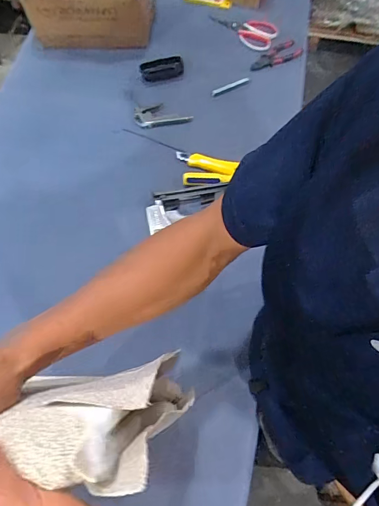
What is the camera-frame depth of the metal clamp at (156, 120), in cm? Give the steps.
Edges: (136, 124), (192, 116)
Physical span across the view ≈ 13.8 cm
Span in the image = √((192 - 136)² + (124 - 116)²) = 57 px
Focal length ≈ 360 px
Distance from the camera = focal length · physical span / span in the image = 360 · 13.8 / 57 = 87.2 cm
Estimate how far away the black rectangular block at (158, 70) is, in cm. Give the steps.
Edges: (140, 73), (183, 65)
Physical span across the view ≈ 11.3 cm
Span in the image = √((183 - 140)² + (73 - 65)²) = 44 px
Distance from the camera = focal length · physical span / span in the image = 360 · 11.3 / 44 = 92.5 cm
